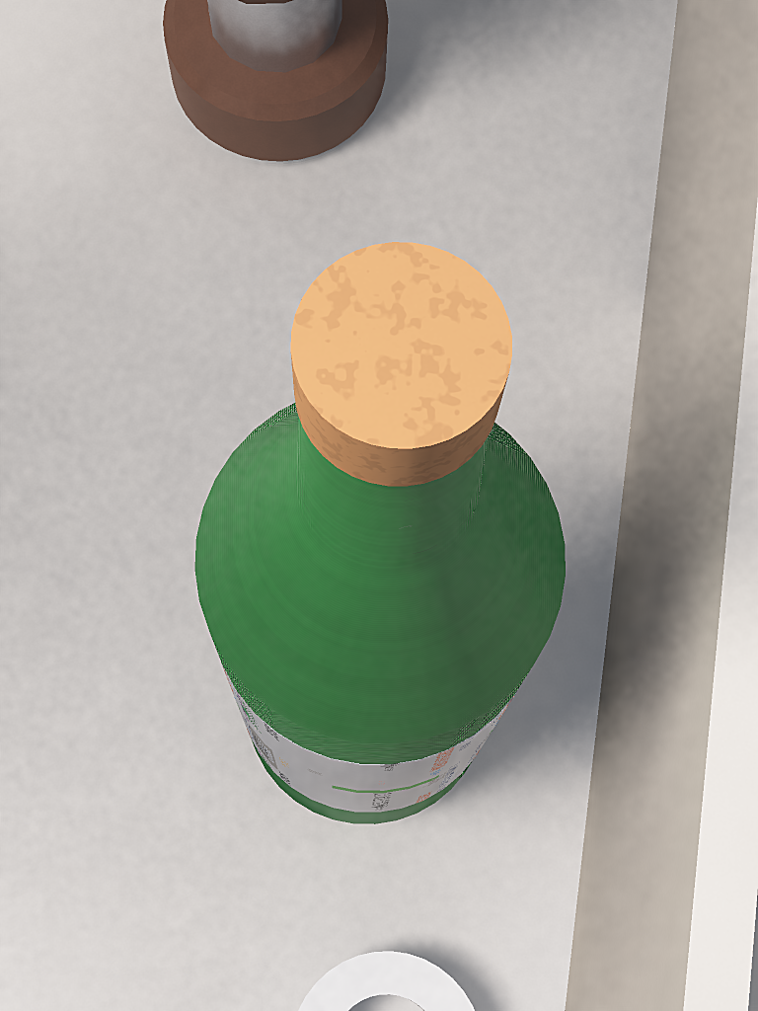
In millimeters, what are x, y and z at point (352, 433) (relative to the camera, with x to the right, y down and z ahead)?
(-3, -9, 209)

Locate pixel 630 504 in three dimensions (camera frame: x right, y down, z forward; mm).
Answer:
(80, 0, 502)

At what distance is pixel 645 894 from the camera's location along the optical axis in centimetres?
37.4

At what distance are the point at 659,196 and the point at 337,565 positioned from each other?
31.3 cm

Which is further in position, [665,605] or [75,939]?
[75,939]

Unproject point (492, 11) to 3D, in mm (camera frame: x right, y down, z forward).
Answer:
(41, -179, 574)

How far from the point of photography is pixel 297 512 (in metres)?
0.274

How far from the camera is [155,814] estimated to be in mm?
491

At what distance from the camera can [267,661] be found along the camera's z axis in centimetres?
30.5

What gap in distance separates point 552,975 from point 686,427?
178mm

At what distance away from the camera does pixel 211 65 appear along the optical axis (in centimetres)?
52.5

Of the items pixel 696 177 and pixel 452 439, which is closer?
pixel 452 439

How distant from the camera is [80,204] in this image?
0.549m

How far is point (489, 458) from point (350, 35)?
0.941 feet

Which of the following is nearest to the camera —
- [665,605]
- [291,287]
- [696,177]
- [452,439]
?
[452,439]

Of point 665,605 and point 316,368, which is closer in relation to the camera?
point 316,368

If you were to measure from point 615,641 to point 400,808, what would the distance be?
0.088m

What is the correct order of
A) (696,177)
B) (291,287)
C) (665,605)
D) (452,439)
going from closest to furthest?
1. (452,439)
2. (665,605)
3. (696,177)
4. (291,287)

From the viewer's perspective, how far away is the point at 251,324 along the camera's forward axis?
1.763ft

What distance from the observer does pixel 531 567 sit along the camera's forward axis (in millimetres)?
303

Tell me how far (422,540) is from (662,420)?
22.0 centimetres

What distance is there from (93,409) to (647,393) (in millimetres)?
183

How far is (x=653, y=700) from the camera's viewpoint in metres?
0.404
